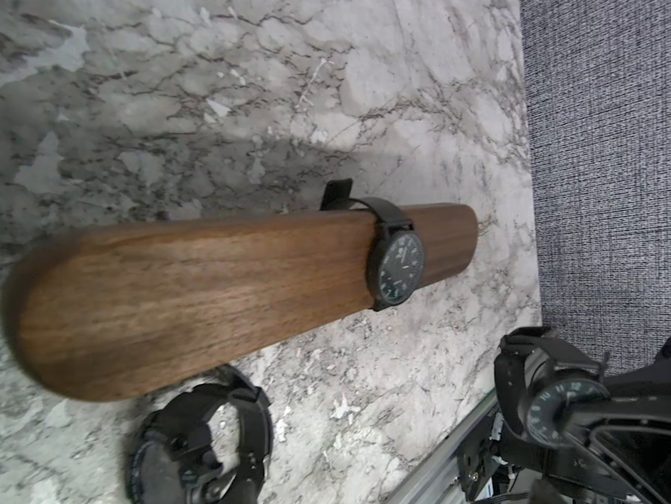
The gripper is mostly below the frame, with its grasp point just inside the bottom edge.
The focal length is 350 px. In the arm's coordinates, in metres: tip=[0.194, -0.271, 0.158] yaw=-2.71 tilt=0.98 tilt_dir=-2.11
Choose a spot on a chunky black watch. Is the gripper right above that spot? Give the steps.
Chunky black watch: at (395, 264)
Where the gripper would land: (210, 417)
Offset right in the picture ≈ 0.068 m
Offset up in the picture ≈ 0.068 m
Picture right, in the arm's axes = (cos(yaw), sin(yaw)) = (cos(-2.71), sin(-2.71)) = (-0.908, -0.418)
Picture up, in the arm's axes = (-sin(yaw), cos(yaw)) = (0.418, -0.908)
Move = offset right × picture right + offset up × picture up = 0.068 × (-0.908, -0.418) + 0.068 × (0.418, -0.908) = (-0.033, -0.090) m
New position = tip + move = (0.194, -0.271) + (-0.033, -0.090) = (0.161, -0.361) m
Distance to move = √((-0.033)² + (-0.090)²) = 0.096 m
Lined up (within 0.02 m)? 0.096 ≥ 0.02, so no
